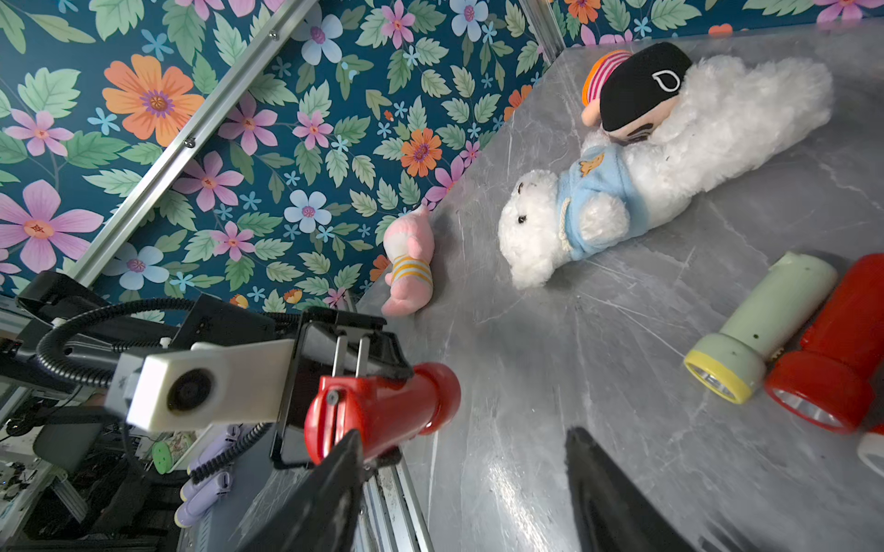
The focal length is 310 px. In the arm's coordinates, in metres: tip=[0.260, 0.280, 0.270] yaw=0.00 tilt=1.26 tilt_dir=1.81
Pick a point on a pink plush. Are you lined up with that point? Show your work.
Pink plush: pixel (410, 244)
Spot straight below the gripper: (644, 519)
Offset right in the image ≈ -0.224 m
Offset up in the image ≈ 0.353 m
Image right, in the arm's axes = (cos(yaw), sin(yaw)) = (cos(0.00), sin(0.00)) = (1.000, 0.000)
Image up, in the arm's axes = (-sin(yaw), cos(yaw)) = (0.000, 1.000)
Move = offset right * image right + offset up * image up = -0.224 * (1.000, 0.000) + 0.353 * (0.000, 1.000) = (-0.224, 0.353) m
New position = tip + move = (0.260, 0.280) + (-0.224, 0.353) = (0.036, 0.633) m
Length of the move = sqrt((-0.224)^2 + 0.353^2) = 0.418 m
Lined up (within 0.02 m)? 0.418 >= 0.02, so no
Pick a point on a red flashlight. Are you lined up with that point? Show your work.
Red flashlight: pixel (394, 411)
Spot straight below the gripper: (644, 519)
Offset right in the image ≈ -0.061 m
Offset up in the image ≈ 0.029 m
Image right, in the arm's axes = (cos(yaw), sin(yaw)) = (cos(0.00), sin(0.00)) = (1.000, 0.000)
Image up, in the arm's axes = (-sin(yaw), cos(yaw)) = (0.000, 1.000)
Move = offset right * image right + offset up * image up = -0.061 * (1.000, 0.000) + 0.029 * (0.000, 1.000) = (-0.061, 0.029) m
New position = tip + move = (0.260, 0.280) + (-0.061, 0.029) = (0.199, 0.309) m
Length of the move = sqrt((-0.061)^2 + 0.029^2) = 0.068 m
Lined up (within 0.02 m)? 0.068 >= 0.02, so no
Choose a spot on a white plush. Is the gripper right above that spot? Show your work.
White plush: pixel (744, 112)
Spot straight below the gripper: (644, 519)
Offset right in the image ≈ 0.178 m
Offset up in the image ≈ 0.222 m
Image right, in the arm's axes = (cos(yaw), sin(yaw)) = (cos(0.00), sin(0.00)) = (1.000, 0.000)
Image up, in the arm's axes = (-sin(yaw), cos(yaw)) = (0.000, 1.000)
Move = offset right * image right + offset up * image up = 0.178 * (1.000, 0.000) + 0.222 * (0.000, 1.000) = (0.178, 0.222) m
New position = tip + move = (0.260, 0.280) + (0.178, 0.222) = (0.438, 0.502) m
Length of the move = sqrt(0.178^2 + 0.222^2) = 0.285 m
Lined up (within 0.02 m)? 0.285 >= 0.02, so no
